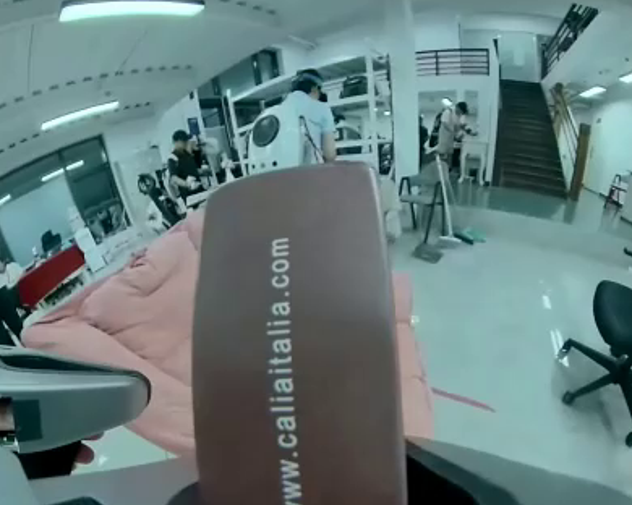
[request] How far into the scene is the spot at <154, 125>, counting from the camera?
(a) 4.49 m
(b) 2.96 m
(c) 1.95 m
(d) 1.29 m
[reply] a
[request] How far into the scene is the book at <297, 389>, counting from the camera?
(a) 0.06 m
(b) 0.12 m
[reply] a
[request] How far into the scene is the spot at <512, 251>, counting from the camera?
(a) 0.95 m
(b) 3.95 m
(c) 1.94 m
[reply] c
